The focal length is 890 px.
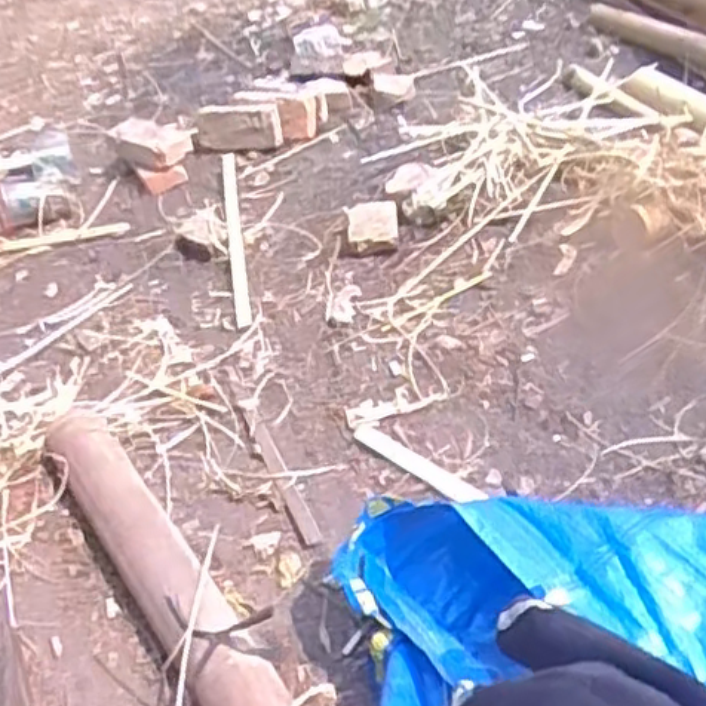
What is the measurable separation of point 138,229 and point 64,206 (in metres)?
0.132

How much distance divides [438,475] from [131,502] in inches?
13.76

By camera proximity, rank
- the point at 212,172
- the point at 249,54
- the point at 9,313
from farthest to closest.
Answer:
the point at 249,54
the point at 212,172
the point at 9,313

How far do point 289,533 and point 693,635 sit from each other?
45.9 cm

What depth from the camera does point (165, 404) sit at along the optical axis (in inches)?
46.84

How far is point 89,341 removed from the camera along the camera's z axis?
129.3 cm

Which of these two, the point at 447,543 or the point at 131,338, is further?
the point at 131,338

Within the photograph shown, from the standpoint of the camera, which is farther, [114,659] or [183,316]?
[183,316]

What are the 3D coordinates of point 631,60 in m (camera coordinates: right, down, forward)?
(0.560, -0.590, 1.772)

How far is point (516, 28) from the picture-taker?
6.540 feet

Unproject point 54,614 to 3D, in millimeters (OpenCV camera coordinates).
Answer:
(-322, 283, 980)

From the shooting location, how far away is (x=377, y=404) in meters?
1.141

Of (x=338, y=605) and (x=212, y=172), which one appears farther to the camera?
(x=212, y=172)

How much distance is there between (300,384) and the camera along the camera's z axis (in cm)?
119.0

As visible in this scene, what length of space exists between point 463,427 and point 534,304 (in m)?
0.262

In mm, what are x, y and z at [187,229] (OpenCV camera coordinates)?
(-266, -199, 1449)

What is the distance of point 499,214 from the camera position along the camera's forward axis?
55.96 inches

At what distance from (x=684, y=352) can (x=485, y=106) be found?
60.5 centimetres

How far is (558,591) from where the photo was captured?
0.760m

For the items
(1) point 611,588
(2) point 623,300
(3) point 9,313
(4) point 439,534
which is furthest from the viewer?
(3) point 9,313

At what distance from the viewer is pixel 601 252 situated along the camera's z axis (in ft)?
4.271

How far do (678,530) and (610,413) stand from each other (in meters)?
0.319

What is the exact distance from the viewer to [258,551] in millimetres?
1003
